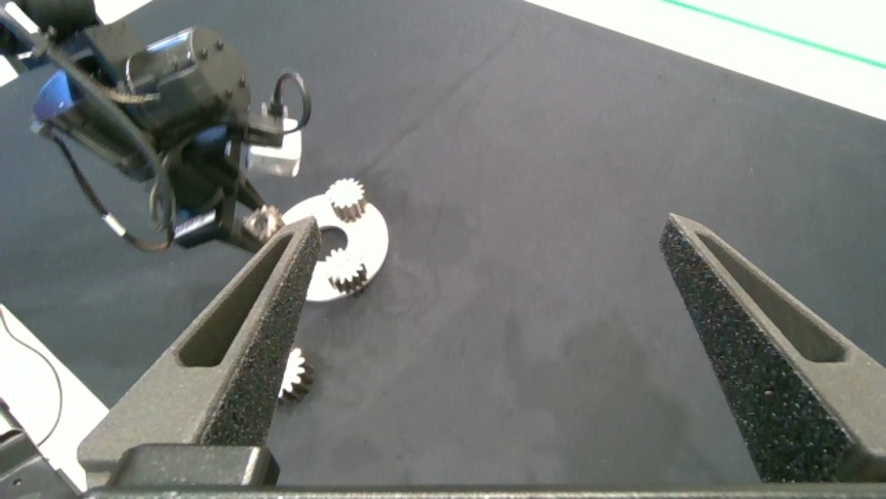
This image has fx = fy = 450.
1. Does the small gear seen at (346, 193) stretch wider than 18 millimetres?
Yes.
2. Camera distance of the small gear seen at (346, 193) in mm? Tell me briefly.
The small gear seen at (346, 193) appears at a camera distance of 513 millimetres.
